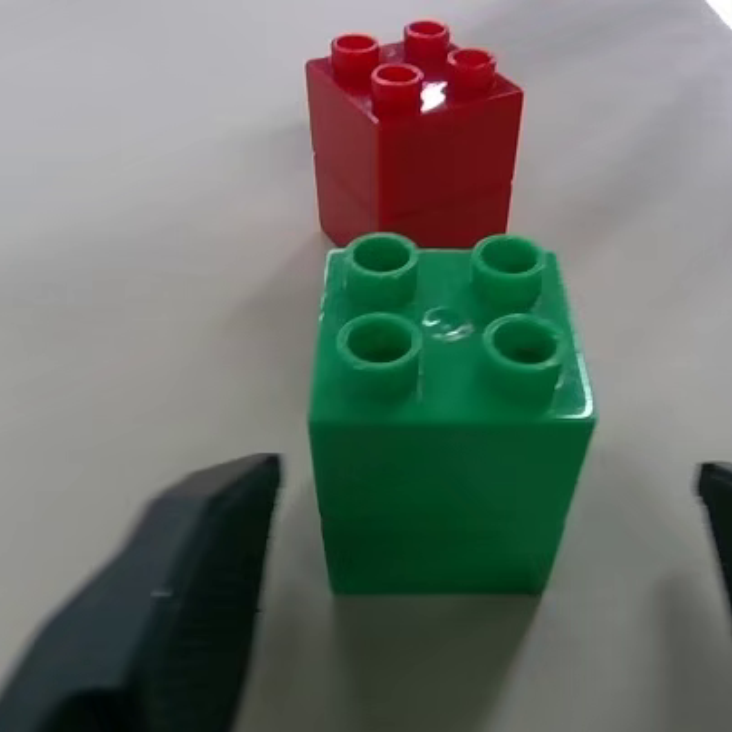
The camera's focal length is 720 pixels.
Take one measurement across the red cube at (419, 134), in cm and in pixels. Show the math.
True size: about 4.5 cm
Opposite edges: (312, 134), (519, 134)
Size in pixels = 519 - 312 = 207 px
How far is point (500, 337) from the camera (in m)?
0.087
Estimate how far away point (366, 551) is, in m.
0.097
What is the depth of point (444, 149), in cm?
14.1
